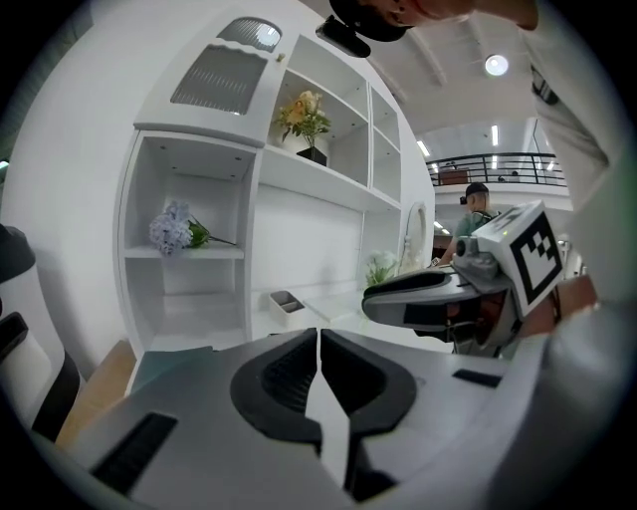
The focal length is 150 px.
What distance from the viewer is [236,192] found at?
47.1 cm

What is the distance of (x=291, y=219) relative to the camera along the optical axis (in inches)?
24.66

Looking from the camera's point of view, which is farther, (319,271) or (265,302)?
(319,271)

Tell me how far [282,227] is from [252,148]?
13.78 inches

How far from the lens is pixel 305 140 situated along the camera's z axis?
0.56 meters

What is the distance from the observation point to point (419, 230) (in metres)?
1.55

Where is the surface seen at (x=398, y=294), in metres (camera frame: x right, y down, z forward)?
(0.073, 0.035, 0.124)

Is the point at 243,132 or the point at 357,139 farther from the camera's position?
the point at 357,139

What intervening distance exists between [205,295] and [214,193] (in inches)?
13.95

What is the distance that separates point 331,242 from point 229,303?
54.6 cm

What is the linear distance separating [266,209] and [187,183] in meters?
0.30

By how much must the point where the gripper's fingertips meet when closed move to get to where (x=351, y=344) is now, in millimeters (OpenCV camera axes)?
(12, 0, -29)

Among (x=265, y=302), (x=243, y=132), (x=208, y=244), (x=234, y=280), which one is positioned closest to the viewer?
(x=243, y=132)

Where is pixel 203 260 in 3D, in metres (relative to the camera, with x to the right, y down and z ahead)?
(-0.397, 0.018, 0.447)

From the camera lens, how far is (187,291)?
1.383ft

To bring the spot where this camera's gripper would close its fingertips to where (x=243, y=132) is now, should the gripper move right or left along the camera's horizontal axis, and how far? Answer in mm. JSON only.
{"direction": "left", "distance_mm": 168}

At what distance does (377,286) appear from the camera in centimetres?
17.2

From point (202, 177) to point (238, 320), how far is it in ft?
1.62

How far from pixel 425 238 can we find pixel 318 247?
154.1 cm

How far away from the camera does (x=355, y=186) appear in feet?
1.62

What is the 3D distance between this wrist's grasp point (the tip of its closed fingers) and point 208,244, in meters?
0.37

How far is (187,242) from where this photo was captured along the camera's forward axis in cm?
22.1

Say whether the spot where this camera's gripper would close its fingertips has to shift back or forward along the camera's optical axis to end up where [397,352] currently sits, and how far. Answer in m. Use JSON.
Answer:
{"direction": "back", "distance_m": 0.046}

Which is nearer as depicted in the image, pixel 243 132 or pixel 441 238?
pixel 243 132

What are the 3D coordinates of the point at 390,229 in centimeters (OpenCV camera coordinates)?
(38.7, -13.7, 75.1)

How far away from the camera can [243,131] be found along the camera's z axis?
0.814ft

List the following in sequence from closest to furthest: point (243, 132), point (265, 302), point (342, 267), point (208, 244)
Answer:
1. point (243, 132)
2. point (208, 244)
3. point (265, 302)
4. point (342, 267)
